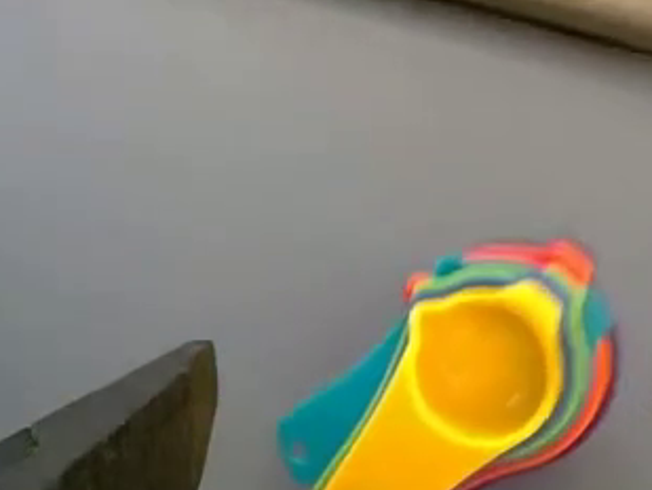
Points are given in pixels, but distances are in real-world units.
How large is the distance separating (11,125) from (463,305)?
0.969 feet

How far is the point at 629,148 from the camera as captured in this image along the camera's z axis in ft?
1.139

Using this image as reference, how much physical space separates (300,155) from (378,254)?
0.240ft

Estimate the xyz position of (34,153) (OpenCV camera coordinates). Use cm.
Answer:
(-15.8, -5.0, 39.7)

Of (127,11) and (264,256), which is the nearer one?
(264,256)

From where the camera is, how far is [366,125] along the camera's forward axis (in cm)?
37.6

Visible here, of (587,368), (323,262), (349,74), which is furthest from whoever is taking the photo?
(349,74)

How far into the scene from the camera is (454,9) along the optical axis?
0.406 m

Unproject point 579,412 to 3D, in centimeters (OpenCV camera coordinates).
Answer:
(8.6, 5.7, 22.5)

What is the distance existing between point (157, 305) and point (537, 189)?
19.7cm

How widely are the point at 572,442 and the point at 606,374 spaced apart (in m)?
0.027

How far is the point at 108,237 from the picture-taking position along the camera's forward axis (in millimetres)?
365

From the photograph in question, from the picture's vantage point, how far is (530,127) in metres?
0.361

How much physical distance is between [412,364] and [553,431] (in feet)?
0.171

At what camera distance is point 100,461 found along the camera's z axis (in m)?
0.072

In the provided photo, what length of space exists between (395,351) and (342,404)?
0.095 ft

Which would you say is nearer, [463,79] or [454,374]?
[454,374]

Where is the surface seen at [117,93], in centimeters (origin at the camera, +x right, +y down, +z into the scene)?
(-11.8, -8.6, 41.0)

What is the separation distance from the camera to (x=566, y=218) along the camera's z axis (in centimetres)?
33.5

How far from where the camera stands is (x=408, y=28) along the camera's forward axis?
40.4 centimetres

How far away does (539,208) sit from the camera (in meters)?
0.339

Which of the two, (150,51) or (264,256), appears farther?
(150,51)

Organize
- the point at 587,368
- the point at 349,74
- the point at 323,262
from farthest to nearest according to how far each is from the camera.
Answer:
1. the point at 349,74
2. the point at 323,262
3. the point at 587,368
